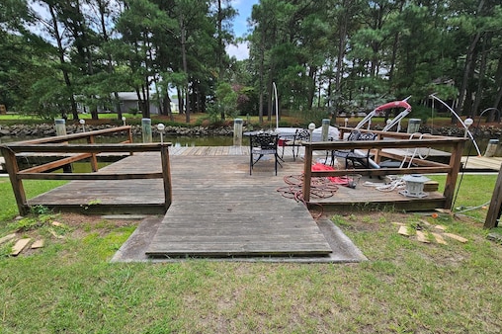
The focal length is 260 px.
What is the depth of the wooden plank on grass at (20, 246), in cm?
272.3
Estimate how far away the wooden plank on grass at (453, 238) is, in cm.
287.5
